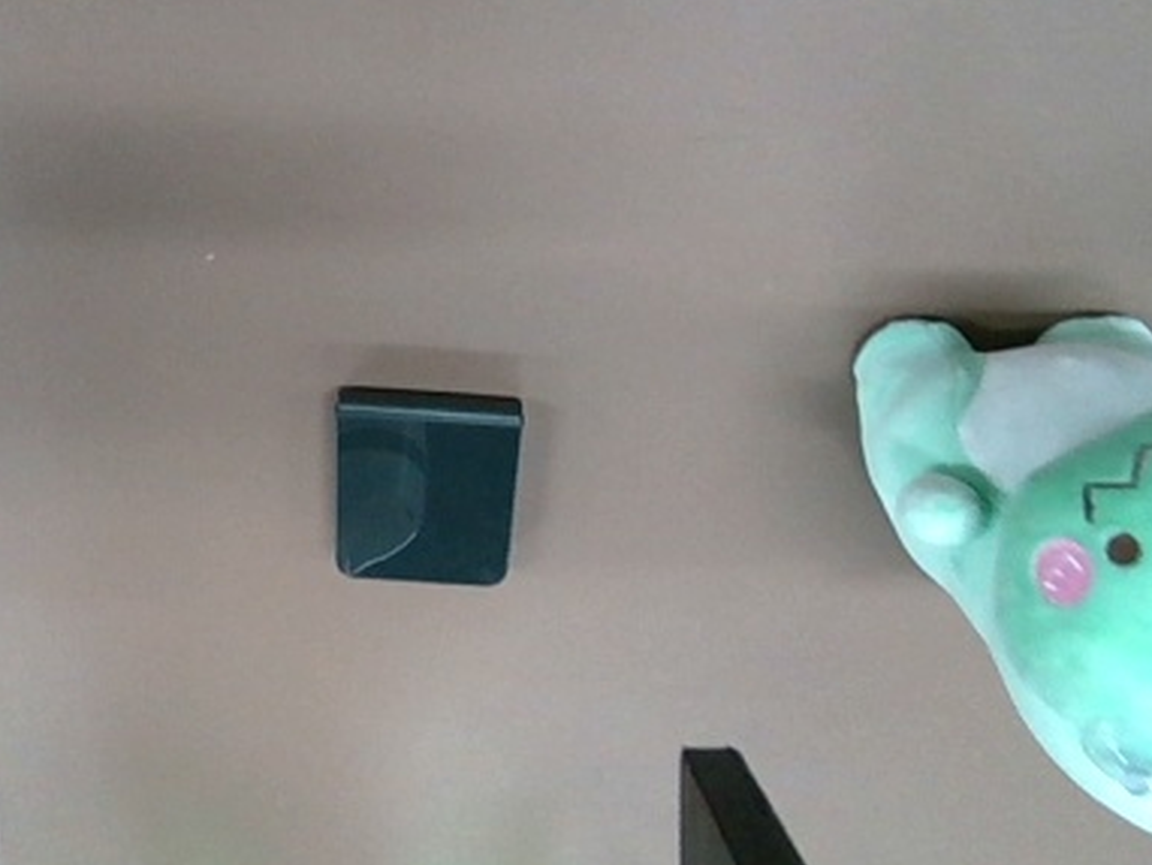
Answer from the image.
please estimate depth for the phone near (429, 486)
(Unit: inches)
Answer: 17.9 inches
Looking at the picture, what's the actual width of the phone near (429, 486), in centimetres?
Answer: 7.1 centimetres
